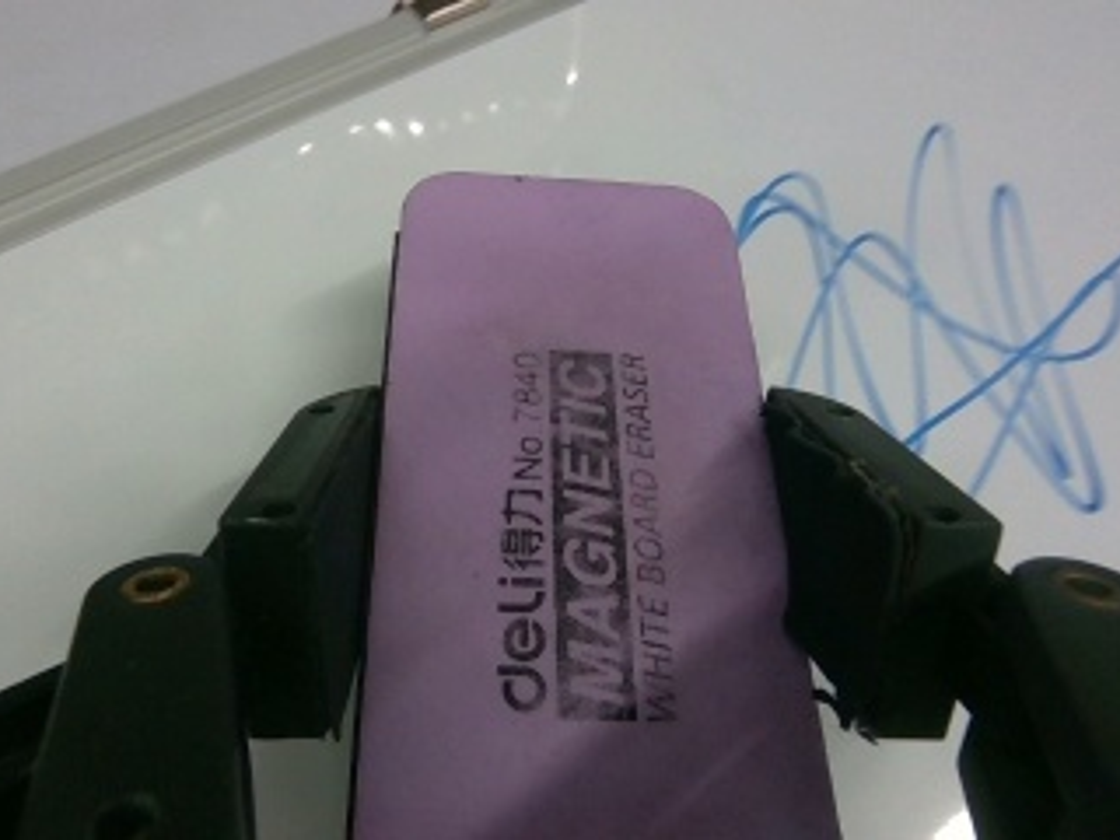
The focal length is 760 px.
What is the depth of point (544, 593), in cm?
7.9
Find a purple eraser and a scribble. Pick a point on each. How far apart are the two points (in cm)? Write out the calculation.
Purple eraser: pixel (589, 708), depth ≈ 7.5 cm
Scribble: pixel (1013, 344), depth ≈ 14.5 cm
Difference in the image plane ≈ 9.9 cm
Depth difference = 14.5 - 7.5 = 7.0 cm
Distance = √(difference in the image plane² + depth difference²) = √(9.9² + 7.0²) = 12.1 cm
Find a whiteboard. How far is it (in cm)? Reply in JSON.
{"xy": [19, 428], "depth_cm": 12.6}
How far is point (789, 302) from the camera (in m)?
0.146
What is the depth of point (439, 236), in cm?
9.8
